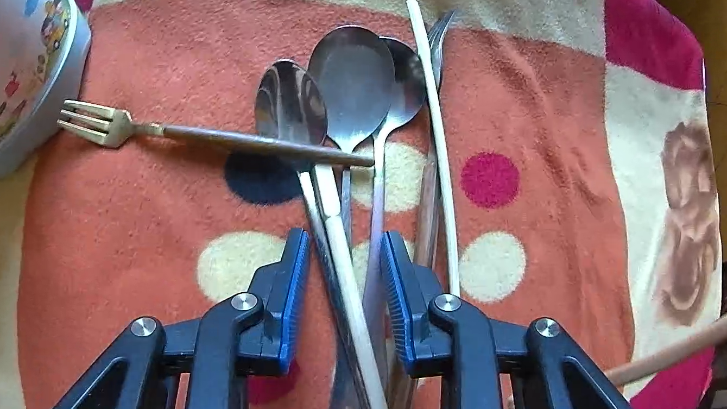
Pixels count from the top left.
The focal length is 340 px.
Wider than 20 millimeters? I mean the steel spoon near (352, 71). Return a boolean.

true

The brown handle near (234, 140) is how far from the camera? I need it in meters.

approximately 0.126 meters

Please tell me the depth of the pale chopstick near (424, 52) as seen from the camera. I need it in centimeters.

approximately 14.3 centimeters

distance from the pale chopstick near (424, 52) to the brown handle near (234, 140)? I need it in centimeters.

approximately 9.1 centimeters

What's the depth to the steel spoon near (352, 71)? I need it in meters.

approximately 0.140 meters

